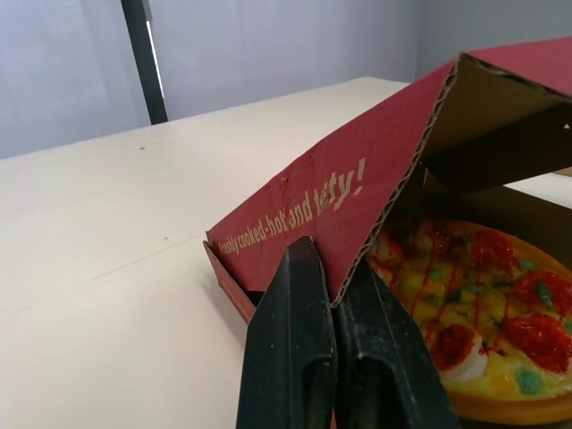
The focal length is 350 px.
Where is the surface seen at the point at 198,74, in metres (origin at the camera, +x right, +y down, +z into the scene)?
(-0.224, -0.357, 0.894)

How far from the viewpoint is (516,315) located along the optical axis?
19.1cm

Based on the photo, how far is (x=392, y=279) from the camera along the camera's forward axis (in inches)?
8.95

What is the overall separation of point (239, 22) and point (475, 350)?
0.937 meters

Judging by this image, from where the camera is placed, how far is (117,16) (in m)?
0.724

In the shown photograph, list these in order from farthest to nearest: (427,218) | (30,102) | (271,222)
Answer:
(30,102) → (427,218) → (271,222)

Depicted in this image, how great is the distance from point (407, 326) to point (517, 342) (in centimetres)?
15.5

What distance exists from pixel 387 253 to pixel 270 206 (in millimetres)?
137

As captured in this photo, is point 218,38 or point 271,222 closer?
point 271,222

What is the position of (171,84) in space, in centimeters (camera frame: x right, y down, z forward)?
(-28.4, -32.1, 86.4)

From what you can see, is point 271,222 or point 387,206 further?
point 271,222

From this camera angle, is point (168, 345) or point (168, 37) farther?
point (168, 37)

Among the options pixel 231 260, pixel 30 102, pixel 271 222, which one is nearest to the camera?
pixel 271 222

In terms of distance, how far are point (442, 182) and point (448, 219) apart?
3.9 centimetres

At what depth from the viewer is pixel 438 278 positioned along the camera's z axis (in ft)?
0.729

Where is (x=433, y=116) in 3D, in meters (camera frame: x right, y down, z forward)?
(0.026, -0.017, 0.062)

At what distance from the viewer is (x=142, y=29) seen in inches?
29.14

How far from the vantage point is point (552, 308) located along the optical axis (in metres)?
0.191

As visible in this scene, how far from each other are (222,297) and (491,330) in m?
0.168

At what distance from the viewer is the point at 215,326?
0.761 feet

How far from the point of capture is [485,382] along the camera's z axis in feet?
0.535

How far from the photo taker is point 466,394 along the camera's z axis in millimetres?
161

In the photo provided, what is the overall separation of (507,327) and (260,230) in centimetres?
14.2
